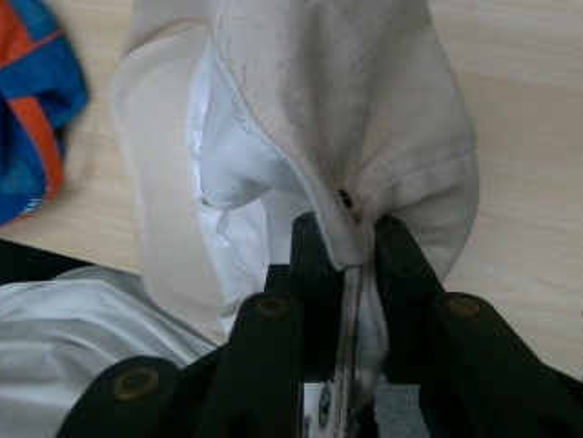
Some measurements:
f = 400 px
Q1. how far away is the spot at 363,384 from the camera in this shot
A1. Roughly 0.079m

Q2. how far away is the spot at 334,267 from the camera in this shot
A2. Roughly 0.080m

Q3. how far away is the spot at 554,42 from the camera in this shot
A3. Roughly 0.217m

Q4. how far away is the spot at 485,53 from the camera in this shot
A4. Roughly 0.227m

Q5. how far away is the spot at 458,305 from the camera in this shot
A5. Roughly 0.070m

